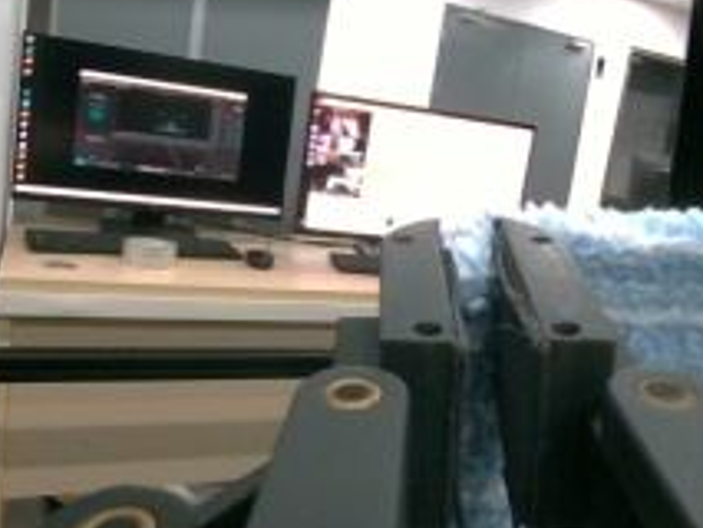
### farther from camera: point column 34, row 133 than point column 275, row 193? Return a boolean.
false

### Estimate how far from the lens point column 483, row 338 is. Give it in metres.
0.10

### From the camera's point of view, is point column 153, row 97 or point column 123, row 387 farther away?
point column 153, row 97

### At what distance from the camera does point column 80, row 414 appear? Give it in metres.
1.35

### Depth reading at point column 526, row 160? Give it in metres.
1.90

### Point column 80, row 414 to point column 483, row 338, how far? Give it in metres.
1.38

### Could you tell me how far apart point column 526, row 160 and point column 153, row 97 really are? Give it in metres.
0.96

